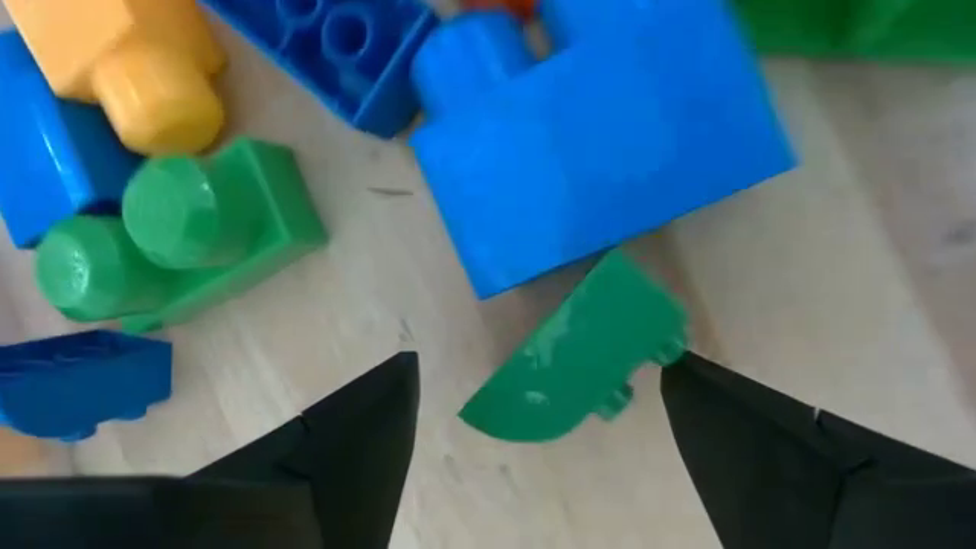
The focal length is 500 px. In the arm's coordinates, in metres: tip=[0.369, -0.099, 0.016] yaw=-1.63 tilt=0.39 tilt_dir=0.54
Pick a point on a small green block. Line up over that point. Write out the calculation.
Small green block: pixel (572, 354)
Going straight down, the gripper lands at: (537, 366)
Gap right in the picture: about 0.008 m
Gap up in the picture: about 0.002 m
Picture right, in the arm's axes = (cos(yaw), sin(yaw)) = (cos(-1.63), sin(-1.63)) = (-0.059, -0.998)
Picture up, in the arm's axes = (-sin(yaw), cos(yaw)) = (0.998, -0.059)
Move = gap right * picture right + gap up * picture up = 0.008 * (-0.059, -0.998) + 0.002 * (0.998, -0.059) = (0.002, -0.008) m
Target = tip + move = (0.369, -0.099) + (0.002, -0.008) = (0.371, -0.107) m
Length of the move = sqrt(0.002^2 + (-0.008)^2) = 0.008 m
Lined up already (within 0.02 m)? 0.008 < 0.02, so yes
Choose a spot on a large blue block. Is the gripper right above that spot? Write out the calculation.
Large blue block: pixel (601, 145)
Going straight down, the gripper lands at: (537, 366)
Gap right in the picture: about 0.013 m
Gap up in the picture: about 0.046 m
Picture right, in the arm's axes = (cos(yaw), sin(yaw)) = (cos(-1.63), sin(-1.63)) = (-0.059, -0.998)
Picture up, in the arm's axes = (-sin(yaw), cos(yaw)) = (0.998, -0.059)
Move = gap right * picture right + gap up * picture up = 0.013 * (-0.059, -0.998) + 0.046 * (0.998, -0.059) = (0.045, -0.016) m
Target = tip + move = (0.369, -0.099) + (0.045, -0.016) = (0.414, -0.115) m
Length of the move = sqrt(0.045^2 + (-0.016)^2) = 0.048 m
Lined up (within 0.02 m)? 0.048 >= 0.02, so no
